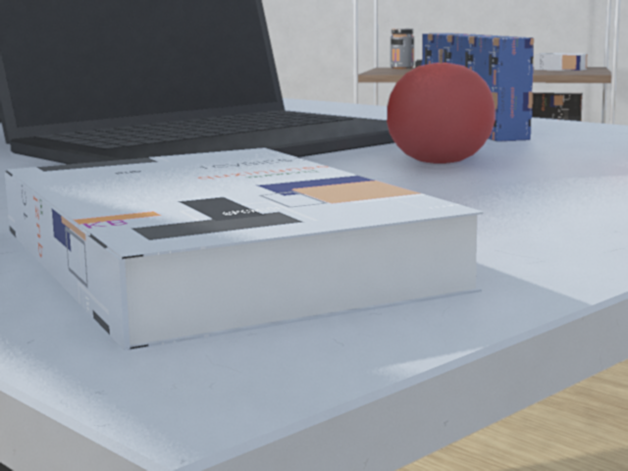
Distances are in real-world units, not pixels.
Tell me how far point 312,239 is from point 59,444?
124mm

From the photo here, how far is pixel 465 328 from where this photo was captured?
0.368m

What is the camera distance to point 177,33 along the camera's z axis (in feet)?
3.129

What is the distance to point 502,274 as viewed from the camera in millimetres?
440

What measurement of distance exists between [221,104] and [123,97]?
108 mm

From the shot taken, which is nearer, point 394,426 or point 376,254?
point 394,426

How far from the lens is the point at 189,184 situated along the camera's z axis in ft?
1.569

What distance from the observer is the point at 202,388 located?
0.314 meters

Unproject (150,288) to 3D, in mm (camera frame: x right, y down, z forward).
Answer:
(-57, 19, 351)

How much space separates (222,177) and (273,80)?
54.1cm

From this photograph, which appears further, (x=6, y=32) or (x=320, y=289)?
(x=6, y=32)

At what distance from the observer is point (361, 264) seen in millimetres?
388

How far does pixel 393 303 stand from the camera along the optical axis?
0.395 meters

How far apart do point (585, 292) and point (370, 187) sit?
10.9 centimetres

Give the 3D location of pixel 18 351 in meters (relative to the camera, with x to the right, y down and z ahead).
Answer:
(-0.102, 0.040, 0.350)

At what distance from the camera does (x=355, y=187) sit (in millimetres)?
464

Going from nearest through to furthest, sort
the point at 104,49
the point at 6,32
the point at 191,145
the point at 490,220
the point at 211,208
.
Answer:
the point at 211,208, the point at 490,220, the point at 191,145, the point at 6,32, the point at 104,49
